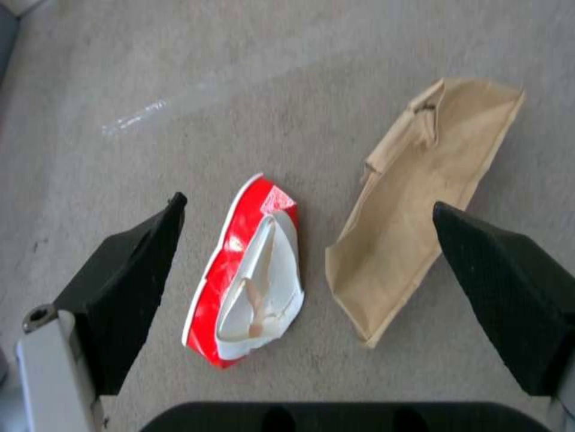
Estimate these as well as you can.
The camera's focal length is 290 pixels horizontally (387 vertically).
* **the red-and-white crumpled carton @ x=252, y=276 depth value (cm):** 27.0
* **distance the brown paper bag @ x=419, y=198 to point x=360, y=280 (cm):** 7.3
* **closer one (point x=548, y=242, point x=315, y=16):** point x=548, y=242
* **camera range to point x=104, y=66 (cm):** 57.7
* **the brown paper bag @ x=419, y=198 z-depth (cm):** 24.9
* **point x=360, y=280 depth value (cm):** 24.5
